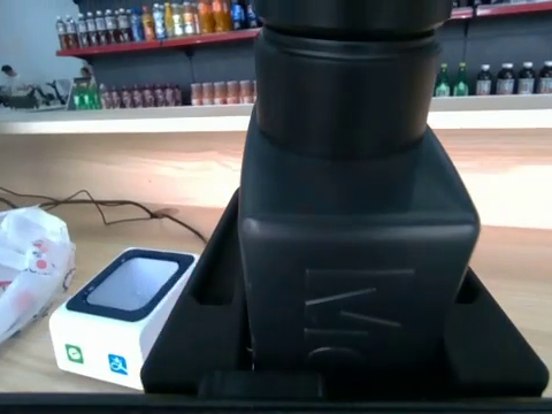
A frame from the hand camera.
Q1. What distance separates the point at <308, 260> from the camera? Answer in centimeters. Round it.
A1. 6

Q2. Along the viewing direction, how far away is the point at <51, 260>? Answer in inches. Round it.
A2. 18

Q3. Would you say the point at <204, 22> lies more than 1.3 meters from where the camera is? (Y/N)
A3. Y

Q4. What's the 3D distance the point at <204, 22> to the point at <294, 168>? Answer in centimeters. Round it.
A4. 222

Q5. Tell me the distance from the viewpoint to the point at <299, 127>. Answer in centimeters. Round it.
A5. 7

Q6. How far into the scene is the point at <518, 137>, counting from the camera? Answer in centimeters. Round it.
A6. 47

